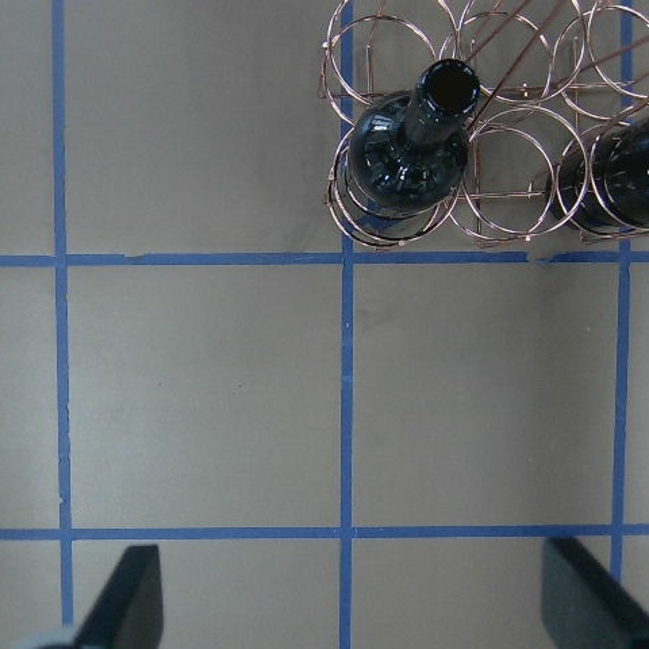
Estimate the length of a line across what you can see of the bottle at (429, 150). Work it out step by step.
Real span: about 6.6 cm
Edges: (392, 94), (454, 187)
Span in the image = sqrt((454 - 392)^2 + (187 - 94)^2) = 112 px
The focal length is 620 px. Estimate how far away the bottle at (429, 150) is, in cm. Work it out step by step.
Depth = focal length * real span / span in the image = 620 * 6.6 / 112 = 36.5 cm
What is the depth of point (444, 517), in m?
0.547
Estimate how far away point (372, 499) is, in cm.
54.6
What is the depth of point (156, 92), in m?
0.526
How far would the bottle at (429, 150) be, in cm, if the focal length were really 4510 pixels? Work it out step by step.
Depth = focal length * real span / span in the image = 4510 * 6.6 / 112 = 265.8 cm
